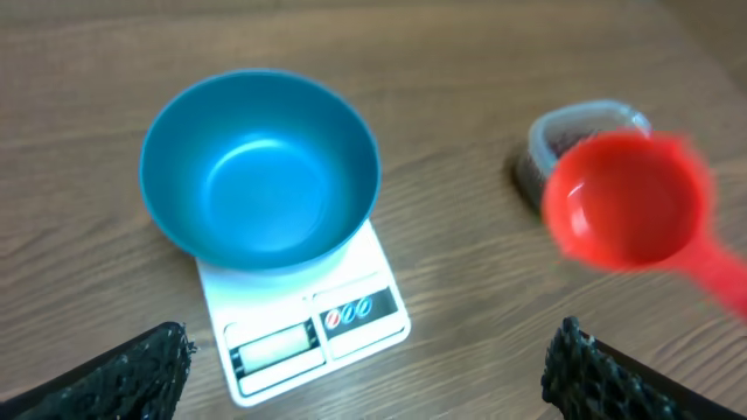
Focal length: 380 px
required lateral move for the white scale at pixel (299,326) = left
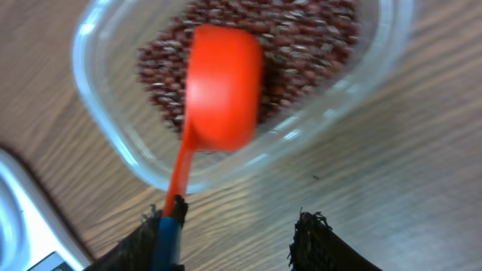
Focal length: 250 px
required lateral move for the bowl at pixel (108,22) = left
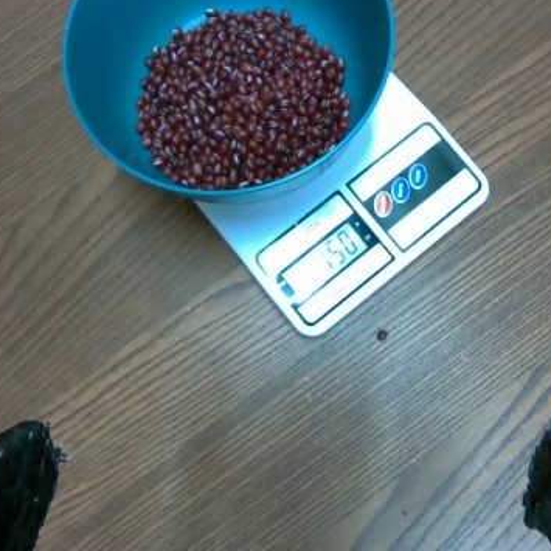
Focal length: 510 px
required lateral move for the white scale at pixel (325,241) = right
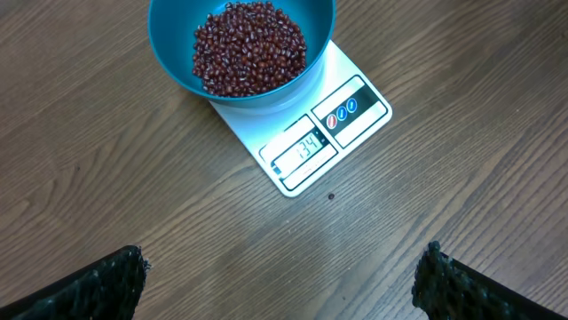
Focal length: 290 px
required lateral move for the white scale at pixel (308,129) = right
